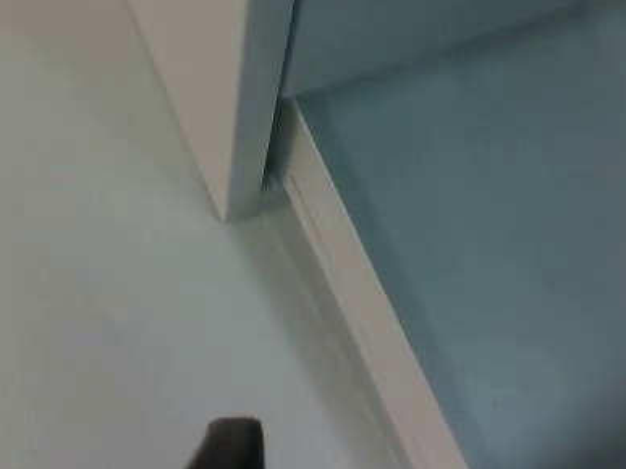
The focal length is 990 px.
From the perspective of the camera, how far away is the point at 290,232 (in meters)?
0.435

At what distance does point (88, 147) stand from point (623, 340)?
9.75 inches

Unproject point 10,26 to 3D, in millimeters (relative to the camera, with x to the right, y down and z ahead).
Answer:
(-141, -97, 460)

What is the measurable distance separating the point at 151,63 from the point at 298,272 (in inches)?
4.86

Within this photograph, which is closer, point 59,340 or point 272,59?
point 272,59

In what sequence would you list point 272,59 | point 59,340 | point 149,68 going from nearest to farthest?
1. point 272,59
2. point 59,340
3. point 149,68

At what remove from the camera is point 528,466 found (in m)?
0.404

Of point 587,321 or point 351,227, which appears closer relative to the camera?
point 351,227

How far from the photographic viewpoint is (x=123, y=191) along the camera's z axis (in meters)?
0.434

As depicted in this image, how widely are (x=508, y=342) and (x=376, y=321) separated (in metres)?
0.073

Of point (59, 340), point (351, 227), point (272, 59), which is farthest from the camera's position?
point (59, 340)

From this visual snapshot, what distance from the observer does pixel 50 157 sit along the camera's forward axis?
437mm

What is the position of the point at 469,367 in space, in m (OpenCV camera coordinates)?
(0.065, 0.055, 0.416)

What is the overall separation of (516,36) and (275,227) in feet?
0.491

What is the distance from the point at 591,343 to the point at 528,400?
1.55 inches

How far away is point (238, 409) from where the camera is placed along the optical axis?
40.2cm

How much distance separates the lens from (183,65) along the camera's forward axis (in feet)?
1.273

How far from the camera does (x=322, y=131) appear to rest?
17.29 inches

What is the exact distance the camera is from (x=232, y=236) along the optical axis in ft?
1.413

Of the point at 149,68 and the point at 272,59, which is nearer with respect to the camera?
the point at 272,59

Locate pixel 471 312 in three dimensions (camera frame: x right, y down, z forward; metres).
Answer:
(0.067, 0.033, 0.426)

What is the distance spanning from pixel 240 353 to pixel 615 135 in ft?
0.672

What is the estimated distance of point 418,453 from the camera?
392 millimetres
